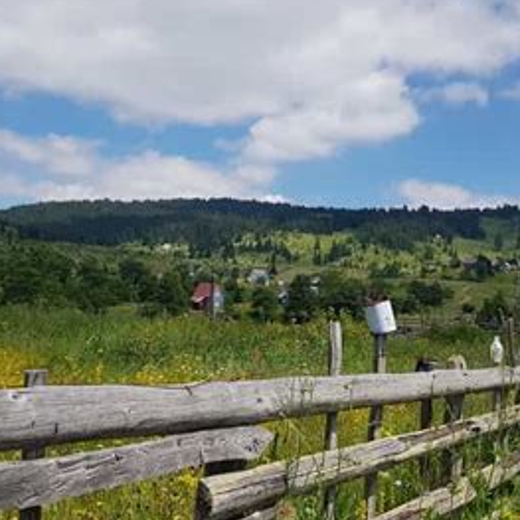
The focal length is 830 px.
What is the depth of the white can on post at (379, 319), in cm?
645.3
